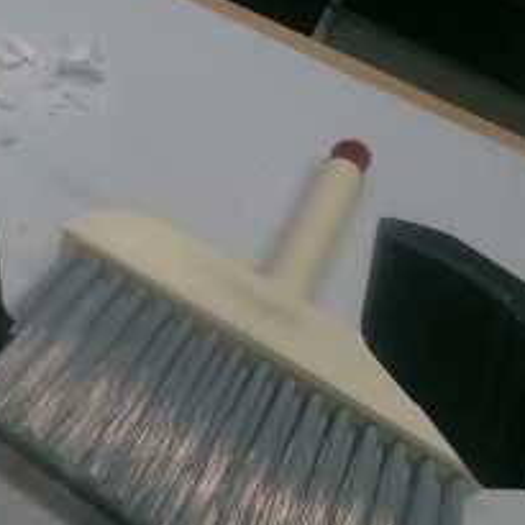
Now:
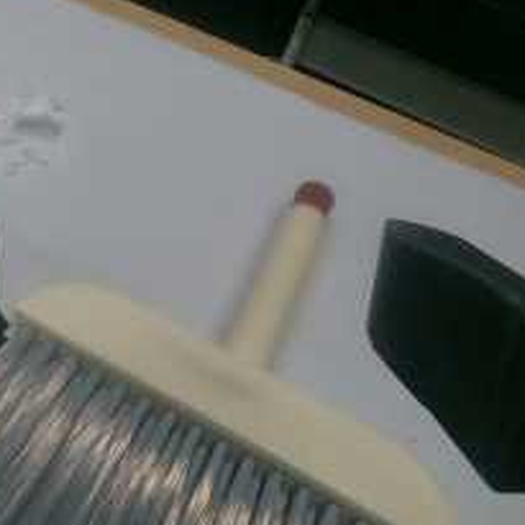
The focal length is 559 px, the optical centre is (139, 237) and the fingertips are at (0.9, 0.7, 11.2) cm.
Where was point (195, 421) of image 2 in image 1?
[239, 341]
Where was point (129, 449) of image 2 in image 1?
[170, 369]
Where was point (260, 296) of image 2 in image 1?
[298, 239]
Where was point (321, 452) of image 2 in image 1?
[361, 375]
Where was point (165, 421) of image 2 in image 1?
[208, 341]
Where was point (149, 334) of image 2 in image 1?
[193, 259]
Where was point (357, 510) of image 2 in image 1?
[396, 432]
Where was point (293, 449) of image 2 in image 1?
[334, 371]
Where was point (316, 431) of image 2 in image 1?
[356, 359]
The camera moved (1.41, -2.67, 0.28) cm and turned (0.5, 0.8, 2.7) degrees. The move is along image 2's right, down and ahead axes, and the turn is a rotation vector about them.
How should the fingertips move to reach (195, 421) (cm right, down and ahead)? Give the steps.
Same point in image 1: (239, 341)
Lens distortion: small
With the camera's turn undone = (239, 341) rotated by (-0.5, -0.8, -2.7) degrees = (236, 341)
Parallax in y = 341 - 421 = -80 px
Pixels from centre = 341 - 237 = 104 px
Depth = (focal length · move down - pixels from centre · move ahead) / parallax = (559 · (-2.67) - 104 · 0.28) / (-80) = (-1492.53 - 29.12) / (-80) = -1521.65 / (-80) = 19.0 cm
Right of the camera = (x - centre x) · depth / focal length = (195 - 139) · 19.0 / 559 = 1.9 cm
Down from the camera = (y - centre y) · depth / focal length = (421 - 237) · 19.0 / 559 = 6.3 cm
Offset = (right, down, depth) - fingertips = (1.9, 6.3, 19.0) - (0.9, 0.7, 11.2) = (1.0, 5.6, 7.8) cm
Is that point where the fingertips would close? no
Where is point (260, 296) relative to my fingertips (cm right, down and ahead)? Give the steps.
Same point in image 1: (298, 239)
Lens distortion: small
With the camera's turn undone = (298, 239) rotated by (-0.5, -0.8, -2.7) degrees = (290, 237)
Parallax in y = 237 - 296 = -59 px
Pixels from centre = 237 - 237 = 0 px
Depth = (focal length · move down - pixels from centre · move ahead) / parallax = (559 · (-2.67) - 0 · 0.28) / (-59) = (-1492.53 - 0) / (-59) = -1492.53 / (-59) = 25.3 cm
Right of the camera = (x - centre x) · depth / focal length = (260 - 139) · 25.3 / 559 = 5.5 cm
Down from the camera = (y - centre y) · depth / focal length = (296 - 237) · 25.3 / 559 = 2.7 cm
Offset = (right, down, depth) - fingertips = (5.5, 2.7, 25.3) - (0.9, 0.7, 11.2) = (4.6, 2.0, 14.1) cm
Is that point where the fingertips would close? no
